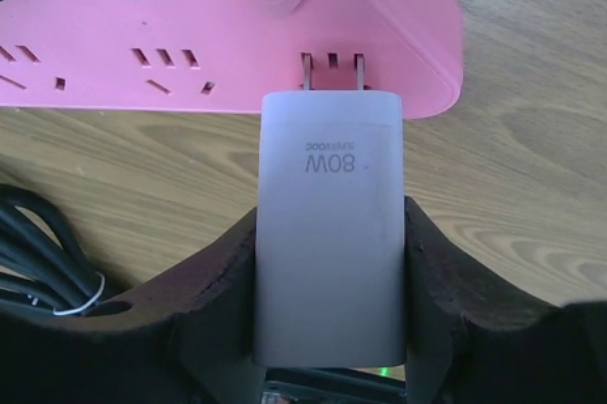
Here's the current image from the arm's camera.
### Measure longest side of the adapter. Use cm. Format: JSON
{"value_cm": 5.5}

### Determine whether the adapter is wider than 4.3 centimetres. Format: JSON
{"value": false}

